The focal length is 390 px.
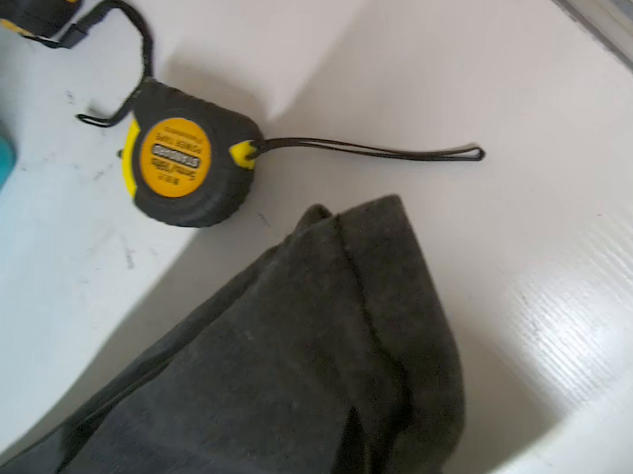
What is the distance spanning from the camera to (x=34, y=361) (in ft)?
1.003

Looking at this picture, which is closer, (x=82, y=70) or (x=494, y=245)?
(x=494, y=245)

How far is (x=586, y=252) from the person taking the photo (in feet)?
0.635

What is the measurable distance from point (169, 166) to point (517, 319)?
0.678ft

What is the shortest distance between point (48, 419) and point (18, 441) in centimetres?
2.9

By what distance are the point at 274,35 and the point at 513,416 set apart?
251 millimetres

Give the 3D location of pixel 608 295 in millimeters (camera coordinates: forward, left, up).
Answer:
(192, -159, -30)

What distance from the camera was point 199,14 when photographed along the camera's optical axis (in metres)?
0.248

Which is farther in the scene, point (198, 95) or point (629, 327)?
point (198, 95)

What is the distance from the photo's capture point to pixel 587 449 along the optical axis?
202mm

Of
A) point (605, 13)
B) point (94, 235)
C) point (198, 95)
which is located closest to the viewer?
point (605, 13)

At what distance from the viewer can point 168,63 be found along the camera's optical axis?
25.7 centimetres

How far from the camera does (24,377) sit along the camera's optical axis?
309 mm

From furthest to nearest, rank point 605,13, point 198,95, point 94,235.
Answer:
1. point 94,235
2. point 198,95
3. point 605,13

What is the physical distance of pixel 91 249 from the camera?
285 millimetres

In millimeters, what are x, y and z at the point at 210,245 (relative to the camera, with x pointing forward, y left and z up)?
(258, 63, -4)

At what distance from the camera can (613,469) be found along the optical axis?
19.9 cm

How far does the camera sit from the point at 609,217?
0.620ft

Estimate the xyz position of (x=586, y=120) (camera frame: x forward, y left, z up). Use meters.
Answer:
(0.188, -0.148, 0.060)

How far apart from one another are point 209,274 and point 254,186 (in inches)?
2.34

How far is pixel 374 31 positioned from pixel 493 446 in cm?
23.4

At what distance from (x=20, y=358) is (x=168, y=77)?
0.206m
